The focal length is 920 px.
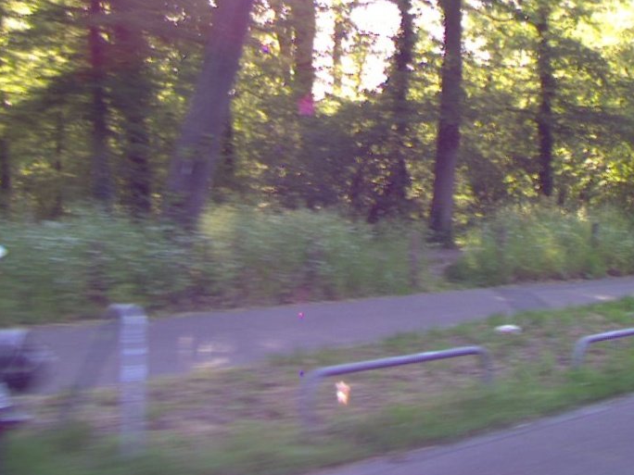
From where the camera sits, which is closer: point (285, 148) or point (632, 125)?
point (285, 148)

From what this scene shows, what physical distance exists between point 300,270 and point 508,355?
372cm

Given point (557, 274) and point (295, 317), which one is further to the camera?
point (557, 274)

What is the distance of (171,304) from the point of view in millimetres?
10616

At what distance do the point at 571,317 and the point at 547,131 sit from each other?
15919 mm

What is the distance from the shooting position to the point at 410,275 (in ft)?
44.8

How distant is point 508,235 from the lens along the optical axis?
15.4 metres

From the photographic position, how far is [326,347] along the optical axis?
848 cm

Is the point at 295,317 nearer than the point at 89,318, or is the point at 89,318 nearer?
the point at 89,318

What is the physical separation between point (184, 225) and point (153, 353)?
3.46m

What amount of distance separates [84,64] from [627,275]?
1004 cm

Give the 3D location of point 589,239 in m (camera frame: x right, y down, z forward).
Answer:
(4.99, 0.03, 17.10)

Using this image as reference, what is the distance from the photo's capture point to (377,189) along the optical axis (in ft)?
70.8

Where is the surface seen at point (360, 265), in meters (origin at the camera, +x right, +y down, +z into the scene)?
(0.59, 0.37, 12.95)

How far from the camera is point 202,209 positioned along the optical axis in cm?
1230

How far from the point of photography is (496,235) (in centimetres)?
1546

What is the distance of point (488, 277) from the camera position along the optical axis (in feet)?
48.1

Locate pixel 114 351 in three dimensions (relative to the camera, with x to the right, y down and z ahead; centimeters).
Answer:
(-184, 100, 834)

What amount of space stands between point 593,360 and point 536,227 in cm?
905

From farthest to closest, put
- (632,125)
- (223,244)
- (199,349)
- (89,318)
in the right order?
1. (632,125)
2. (223,244)
3. (89,318)
4. (199,349)

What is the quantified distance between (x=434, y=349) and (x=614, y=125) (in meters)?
18.1

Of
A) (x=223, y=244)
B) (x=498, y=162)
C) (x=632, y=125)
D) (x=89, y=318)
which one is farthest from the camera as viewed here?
(x=498, y=162)

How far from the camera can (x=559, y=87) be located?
85.3 ft
